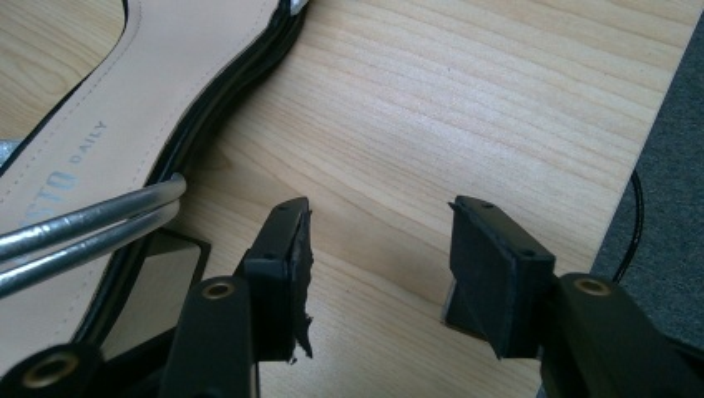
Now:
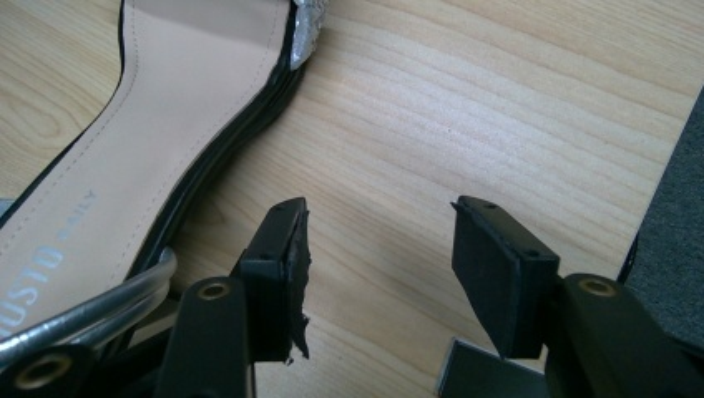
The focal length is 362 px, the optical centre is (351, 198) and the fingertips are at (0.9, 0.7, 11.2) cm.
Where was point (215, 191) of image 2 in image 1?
[219, 136]
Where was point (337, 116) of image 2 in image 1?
[339, 61]
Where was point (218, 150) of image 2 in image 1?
[221, 87]
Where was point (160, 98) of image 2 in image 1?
[164, 42]
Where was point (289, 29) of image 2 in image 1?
out of view
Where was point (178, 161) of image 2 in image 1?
[183, 95]
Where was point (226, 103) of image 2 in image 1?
[227, 44]
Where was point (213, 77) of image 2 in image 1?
[215, 21]
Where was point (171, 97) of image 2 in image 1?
[175, 40]
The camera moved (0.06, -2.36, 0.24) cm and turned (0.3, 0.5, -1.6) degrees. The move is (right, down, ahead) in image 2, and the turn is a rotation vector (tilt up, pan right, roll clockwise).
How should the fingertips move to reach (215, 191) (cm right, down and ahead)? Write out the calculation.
In image 1: (219, 136)
Lens distortion: small
With the camera's turn undone = (219, 136) rotated by (-0.3, -0.5, 1.6) degrees = (217, 134)
Shift in y = 134 - 191 = -57 px
Pixels from centre = 134 - 198 = -64 px
Depth = (focal length * move down - pixels from centre * move ahead) / shift = (362 * (-2.36) - (-64) * 0.24) / (-57) = (-854.32 - (-15.36)) / (-57) = -838.96 / (-57) = 14.7 cm
Right of the camera = (x - centre x) * depth / focal length = (215 - 351) * 14.7 / 362 = -5.5 cm
Down from the camera = (y - centre y) * depth / focal length = (191 - 198) * 14.7 / 362 = -0.3 cm
From the fingertips = (right, down, depth) - fingertips = (-5.5, -0.3, 14.7) - (0.9, 0.7, 11.2) = (-6.4, -1.0, 3.5) cm
Between the fingers? no
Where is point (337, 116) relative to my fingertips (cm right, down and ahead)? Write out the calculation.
In image 1: (339, 61)
Lens distortion: small
With the camera's turn undone = (339, 61) rotated by (-0.3, -0.5, 1.6) degrees = (340, 63)
Shift in y = 63 - 116 = -53 px
Pixels from centre = 63 - 198 = -135 px
Depth = (focal length * move down - pixels from centre * move ahead) / shift = (362 * (-2.36) - (-135) * 0.24) / (-53) = (-854.32 - (-32.4)) / (-53) = -821.92 / (-53) = 15.5 cm
Right of the camera = (x - centre x) * depth / focal length = (337 - 351) * 15.5 / 362 = -0.6 cm
Down from the camera = (y - centre y) * depth / focal length = (116 - 198) * 15.5 / 362 = -3.5 cm
From the fingertips = (right, down, depth) - fingertips = (-0.6, -3.5, 15.5) - (0.9, 0.7, 11.2) = (-1.5, -4.2, 4.3) cm
Between the fingers? no
